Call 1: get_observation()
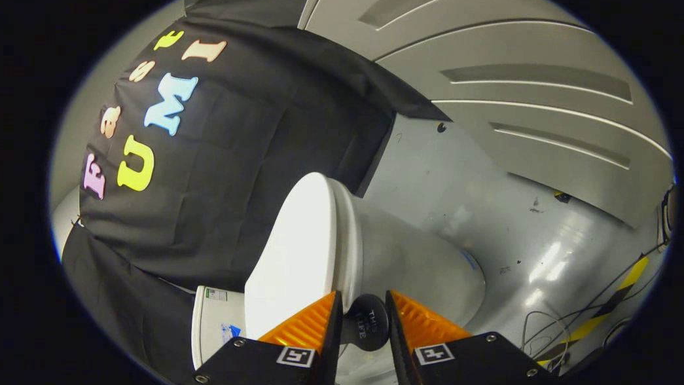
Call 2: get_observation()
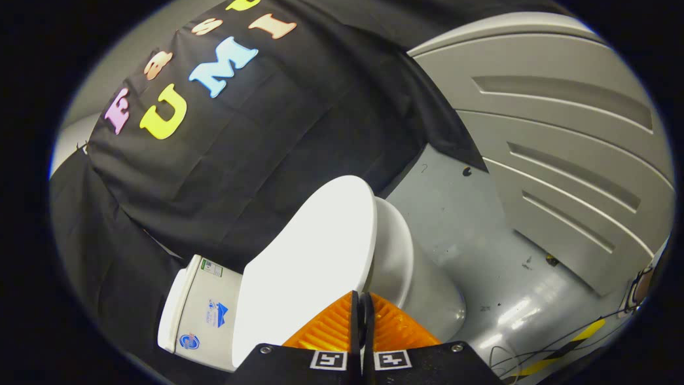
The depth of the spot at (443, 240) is 59 cm.
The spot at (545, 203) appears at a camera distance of 21 cm.
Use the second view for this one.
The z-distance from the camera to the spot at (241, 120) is 94 cm.
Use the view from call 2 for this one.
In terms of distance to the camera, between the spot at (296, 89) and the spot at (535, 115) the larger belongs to the spot at (296, 89).
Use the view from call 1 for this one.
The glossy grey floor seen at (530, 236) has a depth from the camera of 29 cm.
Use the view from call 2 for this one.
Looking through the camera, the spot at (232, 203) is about 104 cm away.
